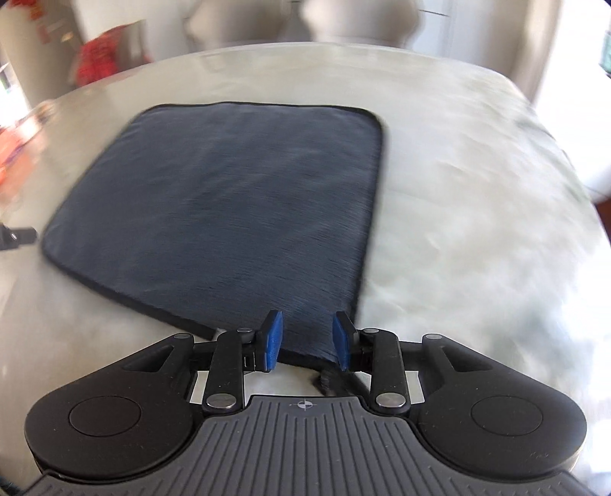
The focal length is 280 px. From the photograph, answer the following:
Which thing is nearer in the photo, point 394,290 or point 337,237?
point 394,290

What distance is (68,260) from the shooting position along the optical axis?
0.21 m

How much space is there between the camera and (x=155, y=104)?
1.251 ft

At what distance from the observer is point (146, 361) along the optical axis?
0.238 feet

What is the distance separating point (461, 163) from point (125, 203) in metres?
0.35

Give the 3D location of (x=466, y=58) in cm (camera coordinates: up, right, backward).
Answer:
(90.0, 73.6, -92.7)

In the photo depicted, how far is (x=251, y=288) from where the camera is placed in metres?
0.19

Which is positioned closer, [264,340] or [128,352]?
[264,340]

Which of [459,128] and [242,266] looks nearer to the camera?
[242,266]

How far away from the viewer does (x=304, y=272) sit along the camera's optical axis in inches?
7.53

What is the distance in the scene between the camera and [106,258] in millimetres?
210

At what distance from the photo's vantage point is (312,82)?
36.3 centimetres

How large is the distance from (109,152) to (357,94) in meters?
0.35

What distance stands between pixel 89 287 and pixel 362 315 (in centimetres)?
22.9

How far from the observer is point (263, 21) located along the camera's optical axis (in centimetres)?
81.5

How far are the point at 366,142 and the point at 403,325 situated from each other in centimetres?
18.3

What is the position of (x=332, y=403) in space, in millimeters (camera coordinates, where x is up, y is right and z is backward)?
(-33, 6, -58)

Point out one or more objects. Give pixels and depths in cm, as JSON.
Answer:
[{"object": "towel", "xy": [228, 198], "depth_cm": 23.4}]
